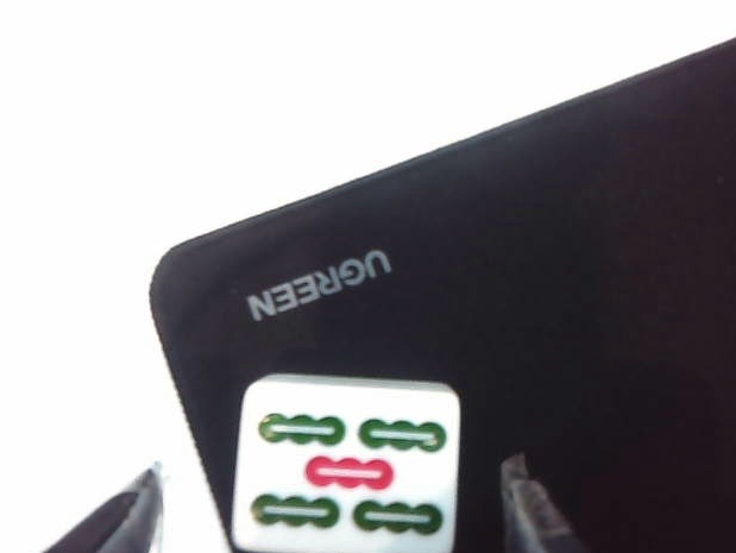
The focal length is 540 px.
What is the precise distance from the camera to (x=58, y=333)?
140 mm

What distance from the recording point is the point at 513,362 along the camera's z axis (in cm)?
13.1

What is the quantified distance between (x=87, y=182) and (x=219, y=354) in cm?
5.8

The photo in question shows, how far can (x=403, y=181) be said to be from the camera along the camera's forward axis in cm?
13.7

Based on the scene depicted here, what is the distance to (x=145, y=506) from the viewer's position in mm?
92

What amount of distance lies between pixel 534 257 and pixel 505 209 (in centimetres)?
1.4

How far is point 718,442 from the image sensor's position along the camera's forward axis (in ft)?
0.417

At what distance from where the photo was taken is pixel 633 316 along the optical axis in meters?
0.131

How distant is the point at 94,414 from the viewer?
0.452 feet

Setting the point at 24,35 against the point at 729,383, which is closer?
the point at 729,383

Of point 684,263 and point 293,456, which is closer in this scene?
point 293,456

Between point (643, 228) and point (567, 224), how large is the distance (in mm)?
19

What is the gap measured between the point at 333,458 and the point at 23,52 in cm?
13.5

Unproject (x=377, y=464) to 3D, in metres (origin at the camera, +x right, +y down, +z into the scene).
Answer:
(0.002, 0.038, 0.108)

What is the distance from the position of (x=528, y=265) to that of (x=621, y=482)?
5.6cm

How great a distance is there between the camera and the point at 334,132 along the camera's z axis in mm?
142

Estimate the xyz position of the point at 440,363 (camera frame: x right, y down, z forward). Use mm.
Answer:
(18, 21, 132)

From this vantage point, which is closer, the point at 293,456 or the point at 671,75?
the point at 293,456

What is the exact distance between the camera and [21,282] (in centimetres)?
14.2

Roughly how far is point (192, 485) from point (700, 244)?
13.9 centimetres

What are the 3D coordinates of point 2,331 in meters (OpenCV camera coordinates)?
(-0.093, 0.014, 0.141)
